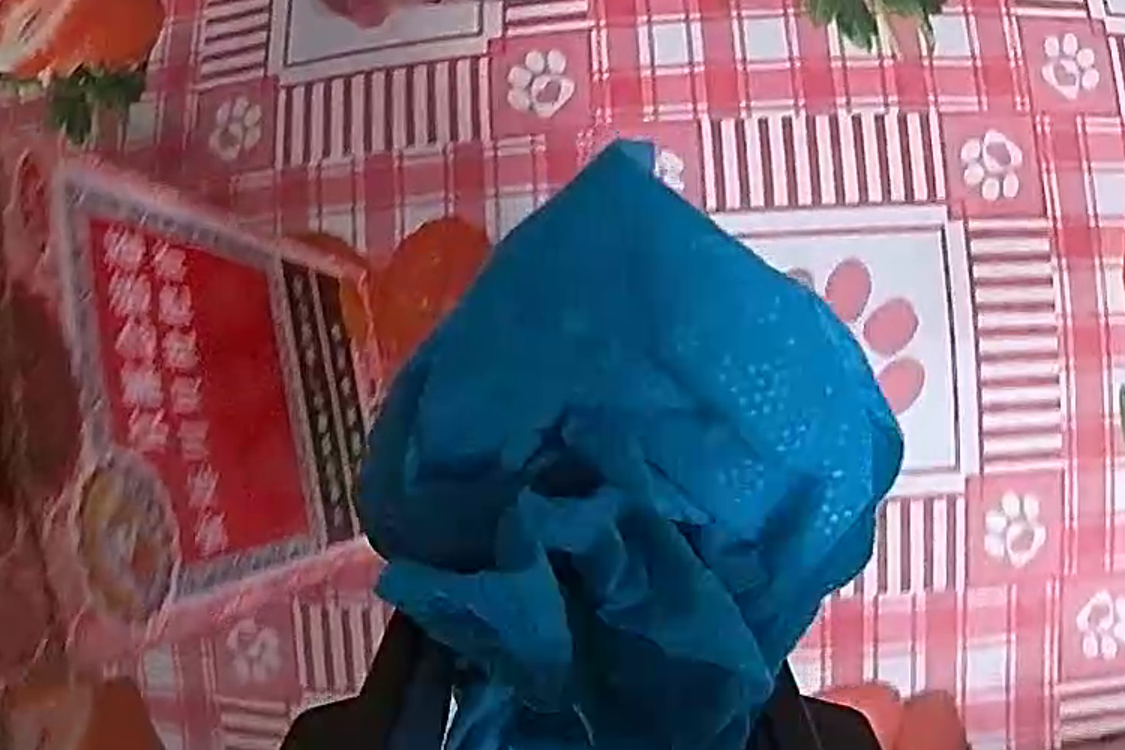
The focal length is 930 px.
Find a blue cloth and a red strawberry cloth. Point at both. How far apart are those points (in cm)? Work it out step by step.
Blue cloth: at (626, 473), depth ~ 10.0 cm
Red strawberry cloth: at (933, 72), depth ~ 22.9 cm
Gap in the image plane ~ 13.2 cm
Depth gap = 22.9 - 10.0 = 12.9 cm
Distance = sqrt(gap in the image plane**2 + depth gap**2) = sqrt(13.2**2 + 12.9**2) = 18.5 cm
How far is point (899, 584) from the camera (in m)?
0.228
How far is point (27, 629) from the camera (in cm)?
10.1
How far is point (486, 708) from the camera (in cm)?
10.9
